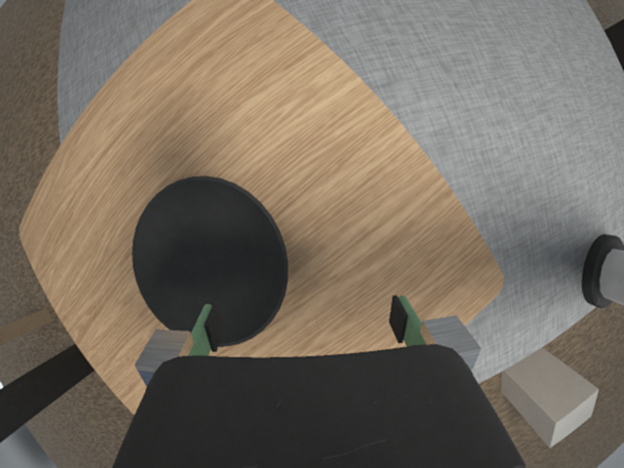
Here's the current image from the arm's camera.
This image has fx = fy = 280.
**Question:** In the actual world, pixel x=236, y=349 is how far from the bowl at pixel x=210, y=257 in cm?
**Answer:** 8.9 centimeters

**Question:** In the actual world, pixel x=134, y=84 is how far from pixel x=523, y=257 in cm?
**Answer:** 42.6 centimeters

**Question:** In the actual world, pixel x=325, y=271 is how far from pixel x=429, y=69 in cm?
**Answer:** 20.2 centimeters

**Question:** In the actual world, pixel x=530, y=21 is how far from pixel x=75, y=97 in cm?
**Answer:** 55.1 centimeters

